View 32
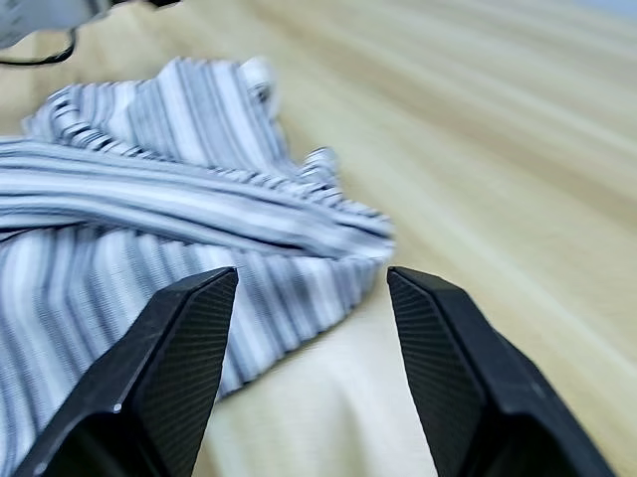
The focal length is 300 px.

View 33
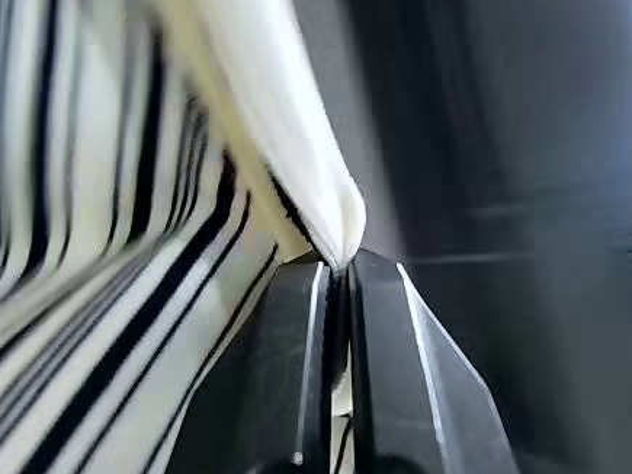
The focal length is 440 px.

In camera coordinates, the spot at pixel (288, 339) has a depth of 6.3 centimetres.
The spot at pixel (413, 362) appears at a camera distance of 6.3 centimetres.
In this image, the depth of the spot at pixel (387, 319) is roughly 6.7 centimetres.
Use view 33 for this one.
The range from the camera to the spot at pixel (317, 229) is 8.5 centimetres.
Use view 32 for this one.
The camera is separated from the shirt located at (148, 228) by 17.1 centimetres.
